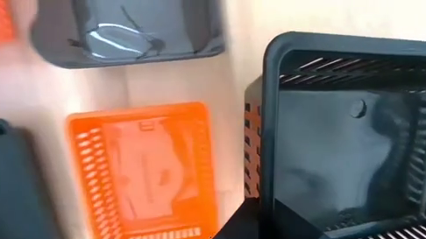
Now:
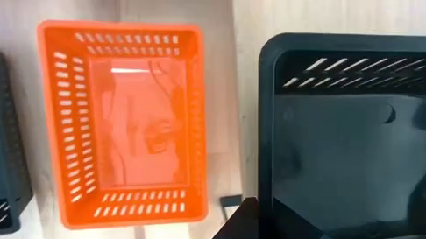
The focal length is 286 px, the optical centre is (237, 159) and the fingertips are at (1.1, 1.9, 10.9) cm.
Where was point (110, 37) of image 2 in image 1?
[125, 115]
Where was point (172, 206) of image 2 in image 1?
out of view
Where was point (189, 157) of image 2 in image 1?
[201, 199]
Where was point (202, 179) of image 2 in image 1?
[213, 216]
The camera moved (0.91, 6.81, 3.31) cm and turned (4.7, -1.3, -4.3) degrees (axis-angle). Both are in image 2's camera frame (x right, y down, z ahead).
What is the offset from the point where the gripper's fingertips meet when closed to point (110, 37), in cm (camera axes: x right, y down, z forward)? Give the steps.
Same point in image 1: (125, 115)
Lens distortion: small
Corrected for the turn = (125, 115) rotated by (-4.7, 1.3, 4.3) degrees = (136, 131)
Parallax in y = 131 − 37 = 94 px
Pixels from centre = 131 − 159 = -28 px
Depth = (focal length × move down − pixels from centre × move ahead) / parallax = (286 × 6.81 − (-28) × 3.31) / 94 = (1947.66 − (-92.68)) / 94 = 2040.34 / 94 = 21.7 cm
Right of the camera = (x − centre x) × depth / focal length = (110 − 237) × 21.7 / 286 = -9.6 cm
Down from the camera = (y − centre y) × depth / focal length = (37 − 159) × 21.7 / 286 = -9.3 cm
From the fingertips = (right, down, depth) − fingertips = (-9.6, -9.3, 21.7) − (1.1, 1.9, 10.9) = (-10.7, -11.2, 10.8) cm
Between the fingers? no
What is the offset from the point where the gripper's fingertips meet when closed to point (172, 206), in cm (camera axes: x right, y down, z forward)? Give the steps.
Same point in image 1: out of view, so can't triangulate
Depth by eye ≈ 25.2 cm
Right of the camera = (x − centre x) × depth / focal length = (172 − 237) × 25.2 / 286 = -5.7 cm
Down from the camera = (y − centre y) × depth / focal length = (206 − 159) × 25.2 / 286 = 4.1 cm
From the fingertips = (right, down, depth) − fingertips = (-5.7, 4.1, 25.2) − (1.1, 1.9, 10.9) = (-6.8, 2.2, 14.3) cm
Between the fingers? no
